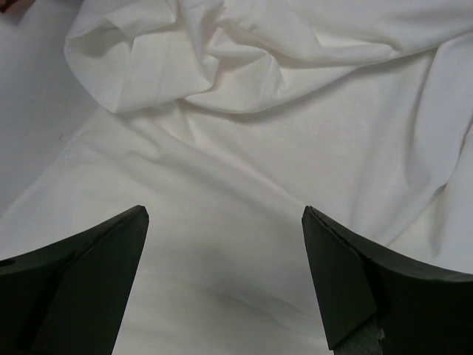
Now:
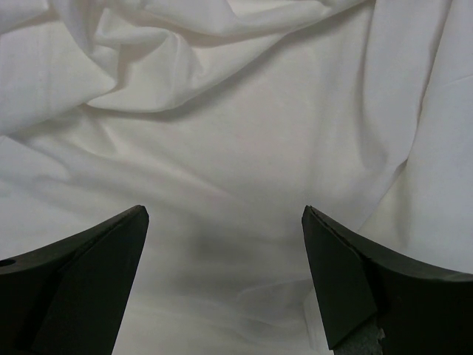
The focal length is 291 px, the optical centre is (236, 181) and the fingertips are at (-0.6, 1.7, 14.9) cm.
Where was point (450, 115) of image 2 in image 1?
out of view
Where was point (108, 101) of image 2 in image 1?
[201, 99]
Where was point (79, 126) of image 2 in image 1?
[171, 115]
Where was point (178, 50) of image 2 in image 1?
[271, 67]
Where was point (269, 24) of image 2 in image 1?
[346, 58]
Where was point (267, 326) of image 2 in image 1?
[301, 313]
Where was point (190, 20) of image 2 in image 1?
[285, 46]
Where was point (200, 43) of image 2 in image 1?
[286, 64]
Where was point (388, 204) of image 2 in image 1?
[425, 219]
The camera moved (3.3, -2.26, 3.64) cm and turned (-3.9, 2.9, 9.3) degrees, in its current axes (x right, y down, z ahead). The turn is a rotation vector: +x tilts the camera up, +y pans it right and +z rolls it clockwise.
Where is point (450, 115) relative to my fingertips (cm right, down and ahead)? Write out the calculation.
Same point in image 1: out of view, so can't triangulate
Estimated depth ≈ 16.6 cm
Right of the camera ≈ 12.4 cm
Down from the camera ≈ -3.9 cm
From the fingertips = (right, down, depth) - fingertips = (12.4, -3.9, 16.6) - (-0.6, 1.7, 14.9) = (13.0, -5.6, 1.7) cm
Would closing now pinch that exact spot? no
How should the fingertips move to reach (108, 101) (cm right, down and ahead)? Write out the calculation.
Same point in image 1: (201, 99)
Lens distortion: small
Corrected for the turn = (201, 99) rotated by (3.9, -2.9, -9.3) degrees = (170, 85)
Parallax in x = 170 - 108 = 62 px
Pixels from centre = 170 - 236 = -66 px
Depth = (focal length × move right - pixels from centre × move ahead) / parallax = (291 × 3.3 - (-66) × 3.64) / 62 = (960.3 - (-240.24)) / 62 = 1200.54 / 62 = 19.4 cm
Right of the camera ≈ -8.7 cm
Down from the camera ≈ -5.4 cm
From the fingertips = (right, down, depth) - fingertips = (-8.7, -5.4, 19.4) - (-0.6, 1.7, 14.9) = (-8.1, -7.1, 4.5) cm
Would closing now pinch that exact spot? no
